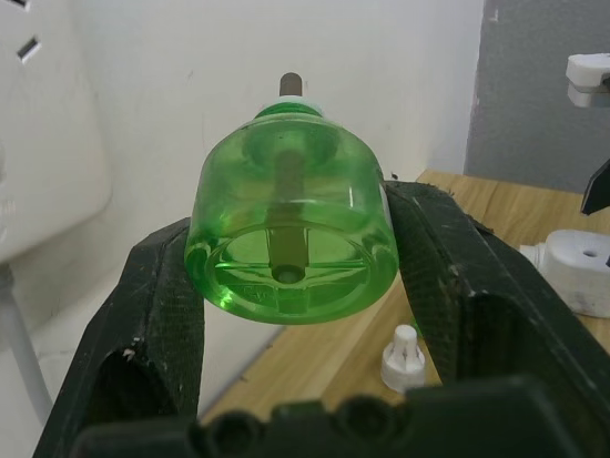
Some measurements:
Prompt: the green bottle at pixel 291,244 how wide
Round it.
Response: 5 cm, roughly.

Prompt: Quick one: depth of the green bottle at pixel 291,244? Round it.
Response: The green bottle at pixel 291,244 sits about 8 cm away.

